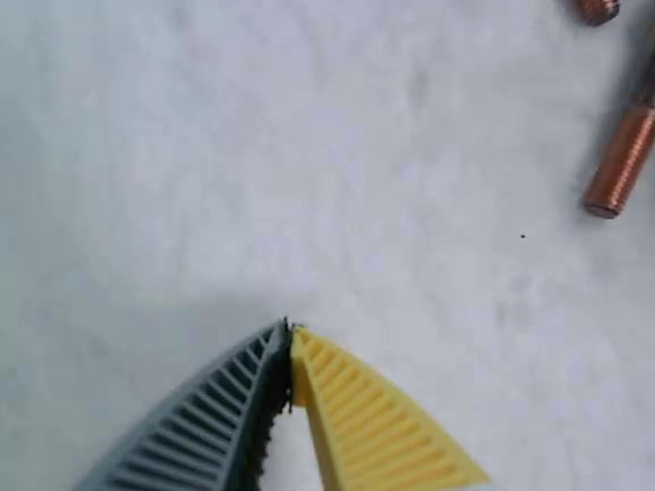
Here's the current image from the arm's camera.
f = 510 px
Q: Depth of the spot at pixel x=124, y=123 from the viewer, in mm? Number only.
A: 155
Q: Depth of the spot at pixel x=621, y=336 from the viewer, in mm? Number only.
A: 137
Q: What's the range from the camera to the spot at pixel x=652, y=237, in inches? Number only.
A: 6
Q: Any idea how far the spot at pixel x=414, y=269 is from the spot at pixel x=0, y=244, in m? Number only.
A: 0.12
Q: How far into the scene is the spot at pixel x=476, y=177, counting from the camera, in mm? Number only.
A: 146
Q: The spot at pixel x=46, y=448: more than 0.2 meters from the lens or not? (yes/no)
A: No.
